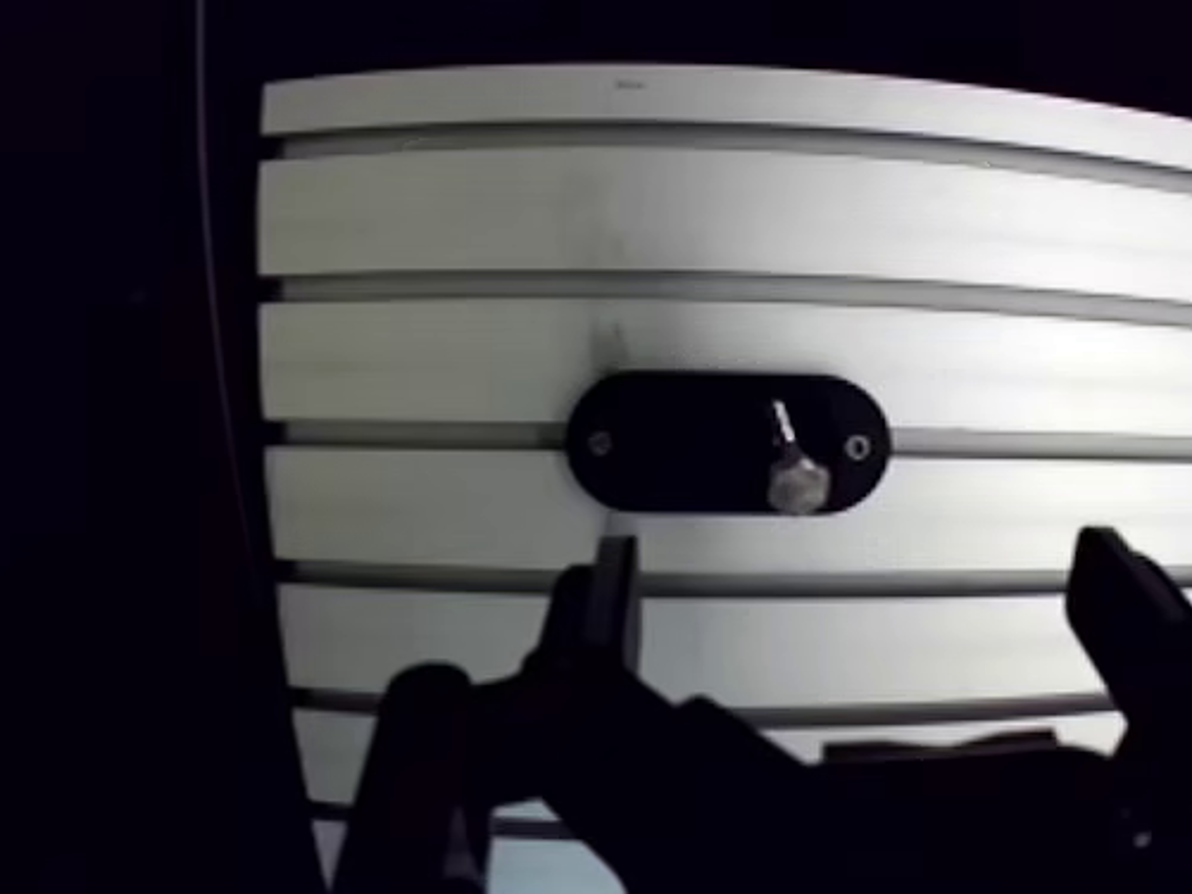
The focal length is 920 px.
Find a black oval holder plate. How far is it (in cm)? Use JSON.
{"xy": [674, 450], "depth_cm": 28.6}
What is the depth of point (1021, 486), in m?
0.30
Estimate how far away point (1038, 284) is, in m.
0.29
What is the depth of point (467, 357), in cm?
29.2
